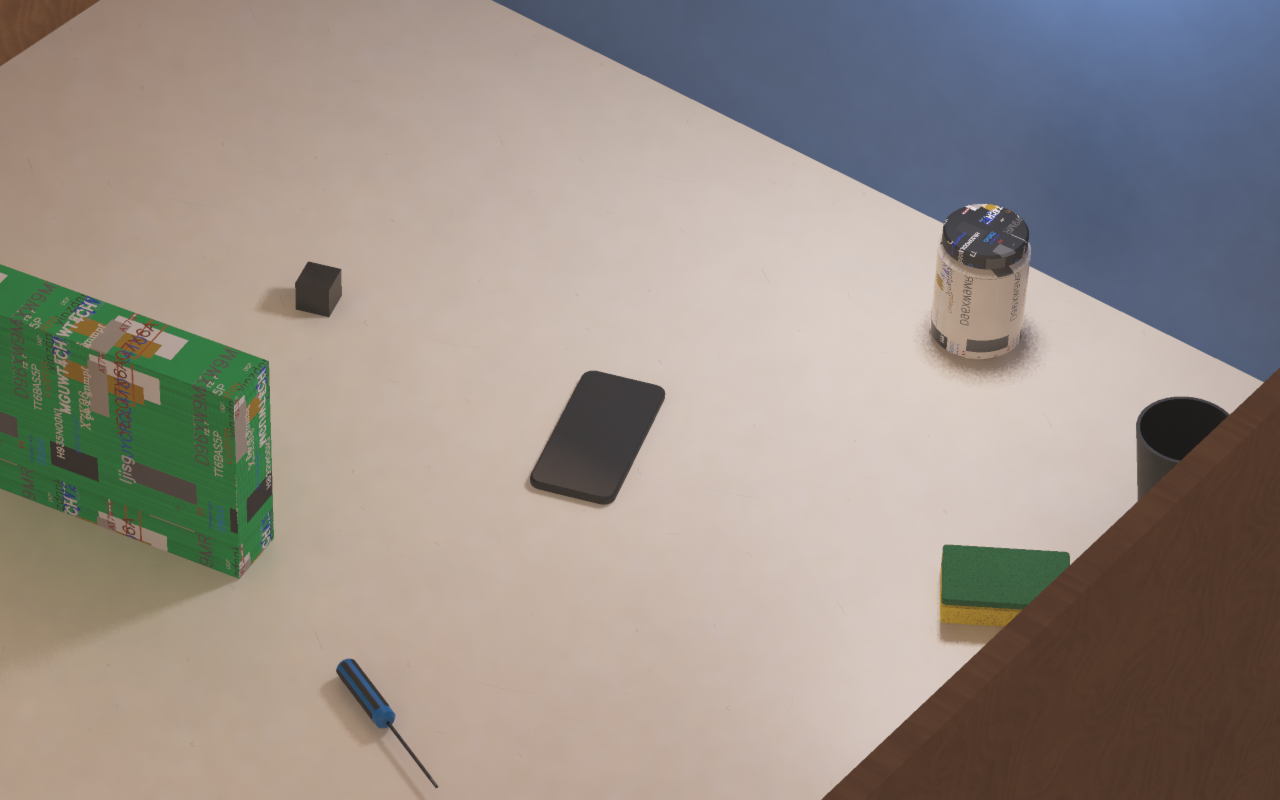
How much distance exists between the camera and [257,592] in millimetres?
3712

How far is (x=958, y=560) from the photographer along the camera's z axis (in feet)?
12.220

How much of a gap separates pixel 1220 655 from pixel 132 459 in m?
0.942

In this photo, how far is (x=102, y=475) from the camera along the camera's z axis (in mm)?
3724

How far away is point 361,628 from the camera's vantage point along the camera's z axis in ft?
12.088

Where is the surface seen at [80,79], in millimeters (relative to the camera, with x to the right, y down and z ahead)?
(-496, -284, 4202)

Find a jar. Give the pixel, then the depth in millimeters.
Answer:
[980,282], 3888 millimeters

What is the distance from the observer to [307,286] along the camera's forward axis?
3951mm

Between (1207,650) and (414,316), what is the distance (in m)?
1.011

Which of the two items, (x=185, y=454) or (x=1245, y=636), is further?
(x=185, y=454)

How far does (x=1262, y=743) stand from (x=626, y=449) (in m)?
0.699

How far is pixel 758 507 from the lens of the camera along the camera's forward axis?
149.76 inches

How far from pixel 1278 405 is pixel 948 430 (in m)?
0.821

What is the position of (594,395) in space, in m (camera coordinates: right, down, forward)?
(-0.037, -0.004, 3.888)

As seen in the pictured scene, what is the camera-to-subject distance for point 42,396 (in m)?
3.700

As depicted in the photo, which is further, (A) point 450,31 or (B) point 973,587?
(A) point 450,31

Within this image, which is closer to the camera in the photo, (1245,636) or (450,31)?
(1245,636)

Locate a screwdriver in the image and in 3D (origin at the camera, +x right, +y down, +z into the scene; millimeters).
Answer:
(372,702), at (-203, 230, 3599)

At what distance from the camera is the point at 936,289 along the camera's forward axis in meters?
3.930
